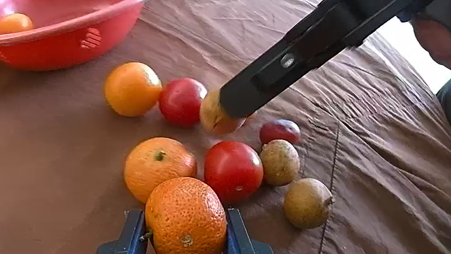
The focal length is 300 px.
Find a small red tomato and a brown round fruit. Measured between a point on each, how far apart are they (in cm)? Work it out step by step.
Small red tomato: at (233, 171), depth ≈ 14.1 cm
Brown round fruit: at (307, 203), depth ≈ 13.0 cm
Difference across the image ≈ 3.8 cm
Depth difference = 14.1 - 13.0 = 1.1 cm
Straight-line distance = √(difference across the image² + depth difference²) = √(3.8² + 1.1²) = 4.0 cm
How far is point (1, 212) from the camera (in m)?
0.142
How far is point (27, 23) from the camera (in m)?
0.229
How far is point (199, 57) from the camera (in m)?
0.237
